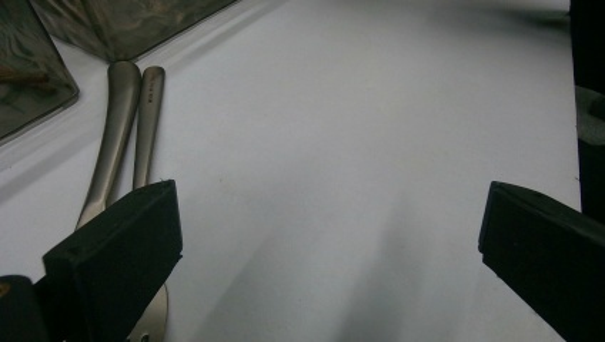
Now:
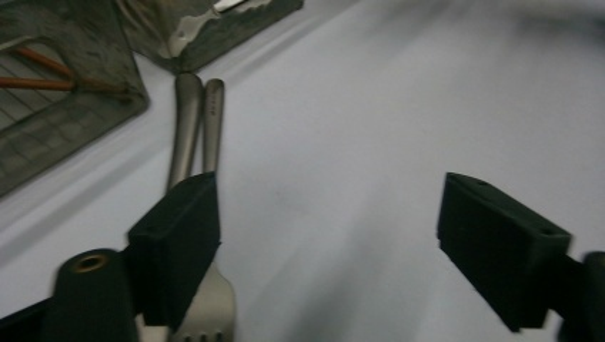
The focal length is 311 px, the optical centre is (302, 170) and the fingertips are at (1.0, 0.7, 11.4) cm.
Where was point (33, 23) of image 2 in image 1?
out of view
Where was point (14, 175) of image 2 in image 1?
out of view
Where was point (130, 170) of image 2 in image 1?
[53, 165]
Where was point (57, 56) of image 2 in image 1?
out of view
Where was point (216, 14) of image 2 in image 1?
out of view
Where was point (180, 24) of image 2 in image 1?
[109, 8]
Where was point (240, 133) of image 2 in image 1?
[180, 120]
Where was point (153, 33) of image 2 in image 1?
[78, 18]
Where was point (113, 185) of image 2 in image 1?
[32, 183]
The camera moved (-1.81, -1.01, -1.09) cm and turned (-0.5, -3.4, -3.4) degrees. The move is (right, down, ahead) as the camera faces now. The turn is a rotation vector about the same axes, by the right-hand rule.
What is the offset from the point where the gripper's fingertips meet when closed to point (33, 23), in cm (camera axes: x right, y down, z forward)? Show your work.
Match in image 1: out of view, so can't triangulate
Depth: about 12.2 cm
Right of the camera: about -10.7 cm
Down from the camera: about -5.8 cm
From the fingertips = (right, down, depth) - fingertips = (-10.7, -5.8, 12.2) - (1.0, 0.7, 11.4) = (-11.7, -6.5, 0.8) cm
Between the fingers? no
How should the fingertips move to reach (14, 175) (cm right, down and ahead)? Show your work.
Match in image 1: out of view, so can't triangulate
Depth: about 14.6 cm
Right of the camera: about -13.7 cm
Down from the camera: about 0.2 cm
From the fingertips = (right, down, depth) - fingertips = (-13.7, 0.2, 14.6) - (1.0, 0.7, 11.4) = (-14.7, -0.5, 3.2) cm
Between the fingers? no
